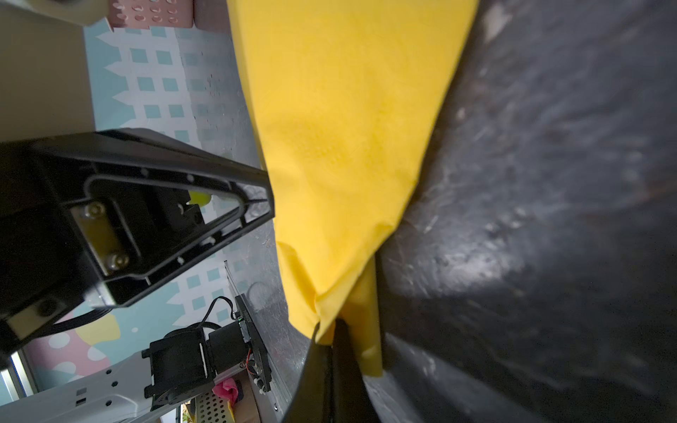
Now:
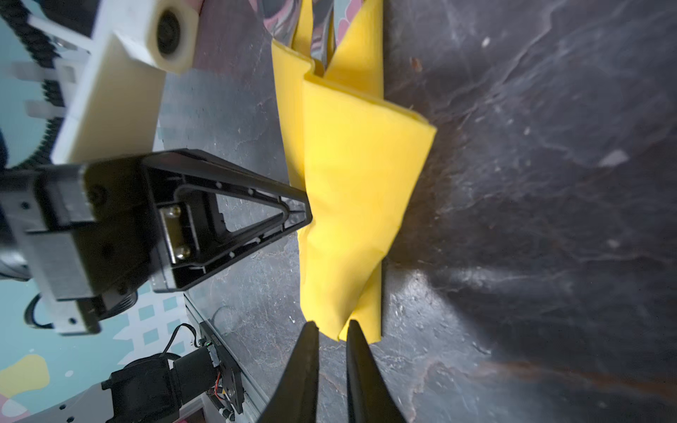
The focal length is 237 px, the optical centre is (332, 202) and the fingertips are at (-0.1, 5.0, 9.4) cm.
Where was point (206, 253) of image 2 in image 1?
[150, 260]
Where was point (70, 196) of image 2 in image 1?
out of view
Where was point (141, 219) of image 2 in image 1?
[48, 223]
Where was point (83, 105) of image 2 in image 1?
out of view
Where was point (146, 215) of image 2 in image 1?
[54, 218]
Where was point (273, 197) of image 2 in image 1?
[224, 183]
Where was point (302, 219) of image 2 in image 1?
[265, 210]
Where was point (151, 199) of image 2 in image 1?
[56, 197]
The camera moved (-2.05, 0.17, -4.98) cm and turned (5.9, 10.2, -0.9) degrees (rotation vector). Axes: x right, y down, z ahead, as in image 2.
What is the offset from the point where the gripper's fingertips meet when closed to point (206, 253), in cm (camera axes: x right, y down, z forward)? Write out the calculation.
Same point in image 1: (150, 260)
Lens distortion: small
Corrected for the turn = (150, 260) rotated by (-5.9, -10.2, 0.9) degrees = (61, 296)
Parallax in x = 61 - 206 = -145 px
Pixels from centre = 61 - 332 = -271 px
Depth = (focal length * move right - pixels from centre * move ahead) / parallax = (237 * (-2.05) - (-271) * (-4.98)) / (-145) = (-485.85 - 1349.58) / (-145) = -1835.43 / (-145) = 12.7 cm
Right of the camera = (x - centre x) * depth / focal length = (206 - 332) * 12.7 / 237 = -6.8 cm
Down from the camera = (y - centre y) * depth / focal length = (253 - 202) * 12.7 / 237 = 2.7 cm
From the fingertips = (right, down, depth) - fingertips = (-6.8, 2.7, 12.7) - (-0.1, 5.0, 9.4) = (-6.7, -2.3, 3.3) cm
Would the fingertips close on that exact spot? no
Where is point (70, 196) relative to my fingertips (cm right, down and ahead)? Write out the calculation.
Same point in image 1: out of view, so can't triangulate
Depth ≈ 8.5 cm
Right of the camera = (x - centre x) * depth / focal length = (70 - 332) * 8.5 / 237 = -9.4 cm
Down from the camera = (y - centre y) * depth / focal length = (196 - 202) * 8.5 / 237 = -0.2 cm
From the fingertips = (right, down, depth) - fingertips = (-9.4, -0.2, 8.5) - (-0.1, 5.0, 9.4) = (-9.3, -5.2, -0.9) cm
Would the fingertips close on that exact spot? no
